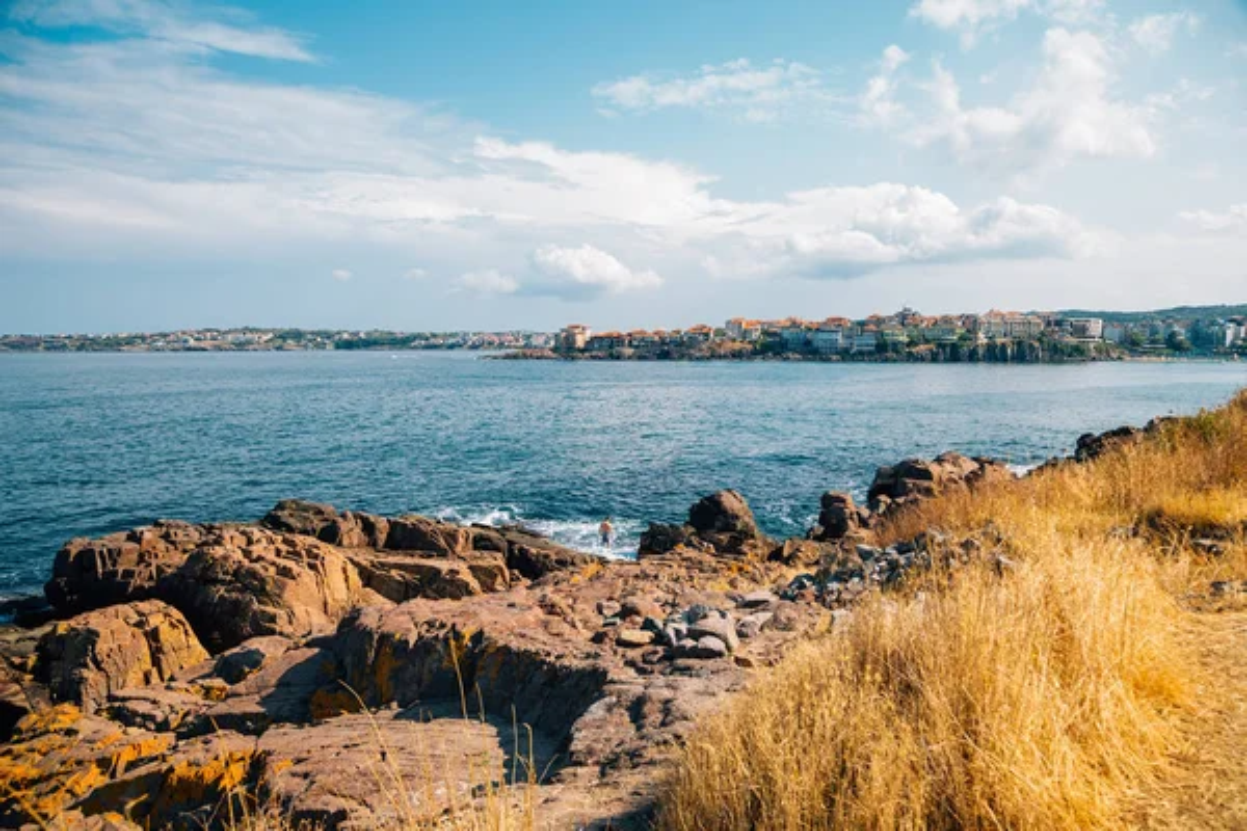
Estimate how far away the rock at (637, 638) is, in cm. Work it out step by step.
Endpoints: (615, 638), (654, 638)
Real span ≈ 37.6 cm
Span in the image = 654 - 615 = 39 px
Focal length ≈ 720 px
Depth = focal length * real span / span in the image = 720 * 37.6 / 39 = 694.2 cm
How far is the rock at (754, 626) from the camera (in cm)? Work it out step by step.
Endpoints: (736, 631), (773, 614)
Real span ≈ 41.4 cm
Span in the image = sqrt((773 - 736)^2 + (631 - 614)^2) = 41 px
Depth = focal length * real span / span in the image = 720 * 41.4 / 41 = 727.0 cm
